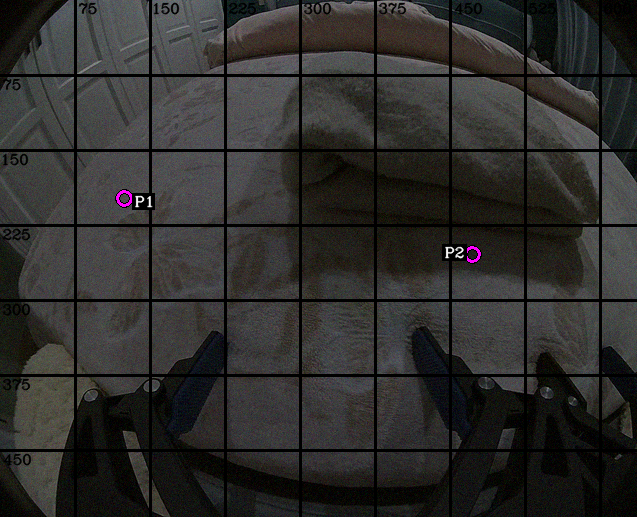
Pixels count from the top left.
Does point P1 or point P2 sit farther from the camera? Point P1
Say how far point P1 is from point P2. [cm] 31.1 cm
